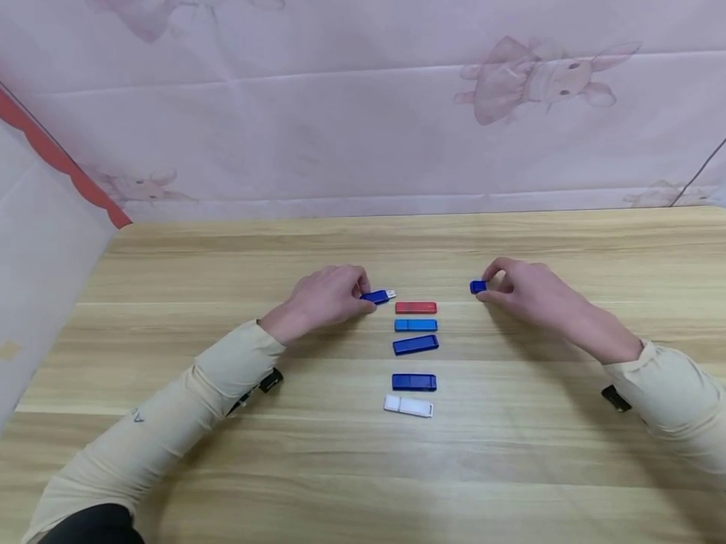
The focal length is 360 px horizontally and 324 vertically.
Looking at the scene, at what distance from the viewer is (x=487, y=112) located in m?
0.469

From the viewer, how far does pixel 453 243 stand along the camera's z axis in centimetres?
56.8

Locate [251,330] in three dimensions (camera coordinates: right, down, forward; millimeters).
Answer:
(-112, 66, 361)

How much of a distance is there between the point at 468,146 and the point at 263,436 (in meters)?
0.492

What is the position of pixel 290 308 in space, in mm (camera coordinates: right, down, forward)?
(-79, 44, 391)

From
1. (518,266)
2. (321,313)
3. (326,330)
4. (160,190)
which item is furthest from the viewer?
(160,190)

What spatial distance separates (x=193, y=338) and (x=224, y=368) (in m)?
0.186

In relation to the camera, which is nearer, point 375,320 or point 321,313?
point 321,313

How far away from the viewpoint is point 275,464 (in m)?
0.396

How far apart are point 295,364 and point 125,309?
28.2 centimetres

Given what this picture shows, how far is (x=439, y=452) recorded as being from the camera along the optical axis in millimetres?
391

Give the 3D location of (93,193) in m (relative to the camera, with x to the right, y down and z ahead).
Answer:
(-0.436, -0.139, 0.576)

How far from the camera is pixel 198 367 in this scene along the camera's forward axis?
13.69 inches

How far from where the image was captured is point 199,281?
561 millimetres

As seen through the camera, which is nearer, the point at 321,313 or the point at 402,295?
the point at 321,313

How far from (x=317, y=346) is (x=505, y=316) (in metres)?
0.243

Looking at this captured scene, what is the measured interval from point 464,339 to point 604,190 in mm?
349

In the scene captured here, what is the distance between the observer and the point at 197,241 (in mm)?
599

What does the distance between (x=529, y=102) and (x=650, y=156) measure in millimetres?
204

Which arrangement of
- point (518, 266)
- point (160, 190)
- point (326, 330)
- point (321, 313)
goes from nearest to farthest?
point (321, 313)
point (518, 266)
point (326, 330)
point (160, 190)

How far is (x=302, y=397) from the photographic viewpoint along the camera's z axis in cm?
43.7

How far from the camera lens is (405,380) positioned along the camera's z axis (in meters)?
0.439
